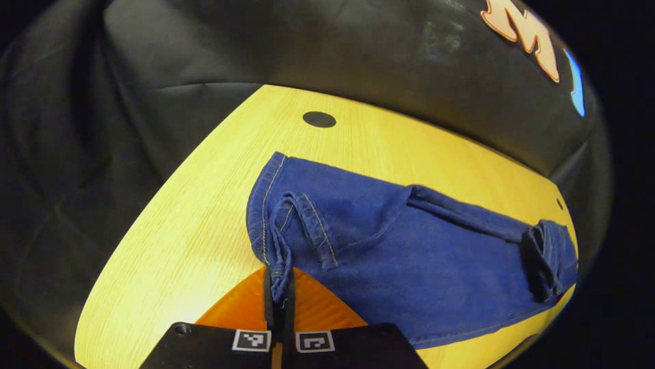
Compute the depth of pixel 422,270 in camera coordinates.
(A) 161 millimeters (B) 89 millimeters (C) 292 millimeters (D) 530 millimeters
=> (A)
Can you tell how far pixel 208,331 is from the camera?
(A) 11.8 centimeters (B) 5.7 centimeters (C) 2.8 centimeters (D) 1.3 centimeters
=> (B)
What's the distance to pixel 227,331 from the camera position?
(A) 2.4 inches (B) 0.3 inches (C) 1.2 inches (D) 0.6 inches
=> (A)
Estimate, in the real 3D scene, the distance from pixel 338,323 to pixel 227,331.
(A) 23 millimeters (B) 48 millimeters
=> (B)
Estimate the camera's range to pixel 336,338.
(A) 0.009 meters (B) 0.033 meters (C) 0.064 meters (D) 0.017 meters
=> (C)
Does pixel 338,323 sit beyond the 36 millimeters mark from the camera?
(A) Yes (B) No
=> (A)
